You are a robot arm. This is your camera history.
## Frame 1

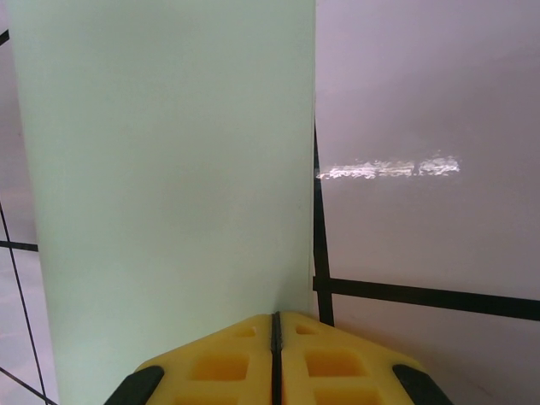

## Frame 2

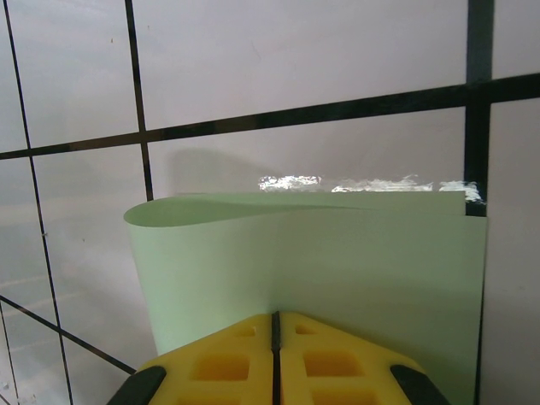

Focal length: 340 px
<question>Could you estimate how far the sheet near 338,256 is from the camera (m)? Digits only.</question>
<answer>0.080</answer>
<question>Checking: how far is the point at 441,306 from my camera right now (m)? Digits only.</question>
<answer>0.069</answer>
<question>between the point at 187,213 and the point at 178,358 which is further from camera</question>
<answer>point at 187,213</answer>
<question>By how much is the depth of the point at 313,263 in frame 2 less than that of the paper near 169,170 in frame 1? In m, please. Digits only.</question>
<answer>0.022</answer>
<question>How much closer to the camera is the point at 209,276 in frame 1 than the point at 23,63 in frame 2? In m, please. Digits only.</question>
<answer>0.059</answer>
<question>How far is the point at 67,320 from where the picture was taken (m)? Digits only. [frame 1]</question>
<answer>0.171</answer>
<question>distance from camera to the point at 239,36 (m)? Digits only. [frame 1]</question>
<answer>0.083</answer>
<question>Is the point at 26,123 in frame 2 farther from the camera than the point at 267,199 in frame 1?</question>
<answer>Yes.</answer>
